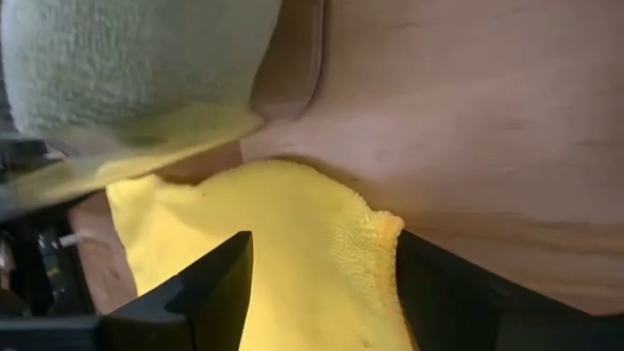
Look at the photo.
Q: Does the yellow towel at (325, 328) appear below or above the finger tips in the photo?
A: Below
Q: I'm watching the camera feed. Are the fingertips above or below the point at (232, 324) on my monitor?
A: Above
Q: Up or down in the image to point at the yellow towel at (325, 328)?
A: Down
